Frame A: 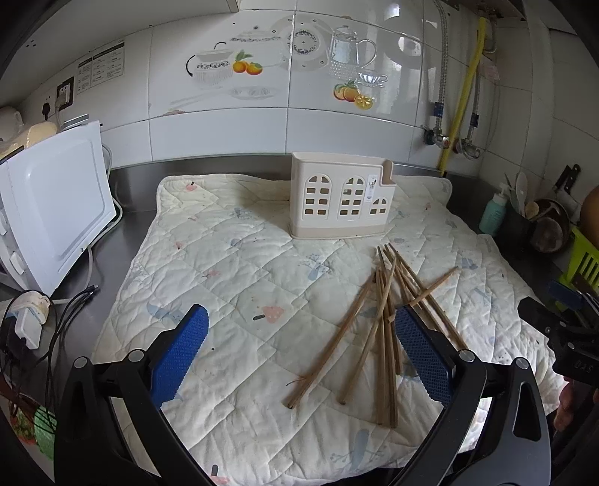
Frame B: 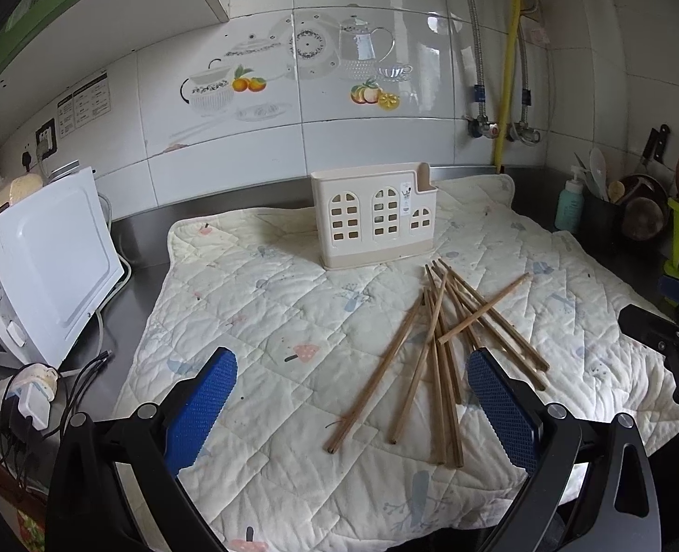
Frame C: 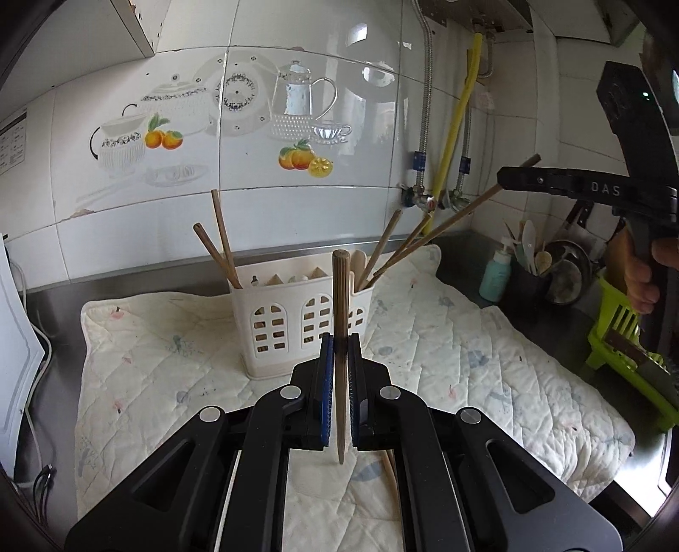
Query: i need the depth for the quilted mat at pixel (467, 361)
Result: 0.379 m
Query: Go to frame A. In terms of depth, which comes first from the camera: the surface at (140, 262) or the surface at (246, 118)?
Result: the surface at (140, 262)
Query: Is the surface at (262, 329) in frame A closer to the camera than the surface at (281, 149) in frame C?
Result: yes
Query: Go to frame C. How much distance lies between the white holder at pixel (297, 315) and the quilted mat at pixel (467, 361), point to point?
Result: 0.285 m
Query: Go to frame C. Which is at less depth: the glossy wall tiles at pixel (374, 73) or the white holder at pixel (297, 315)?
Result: the white holder
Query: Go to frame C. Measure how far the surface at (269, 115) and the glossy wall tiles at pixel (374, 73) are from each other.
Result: 0.225 m
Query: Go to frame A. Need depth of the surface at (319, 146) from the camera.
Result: 0.512 m
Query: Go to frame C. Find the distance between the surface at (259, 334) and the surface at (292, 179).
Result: 0.268 m
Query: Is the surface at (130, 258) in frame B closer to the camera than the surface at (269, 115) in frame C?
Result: no
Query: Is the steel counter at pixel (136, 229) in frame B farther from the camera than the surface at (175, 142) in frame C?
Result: yes
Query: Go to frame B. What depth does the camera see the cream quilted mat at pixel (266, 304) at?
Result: 0.379 m
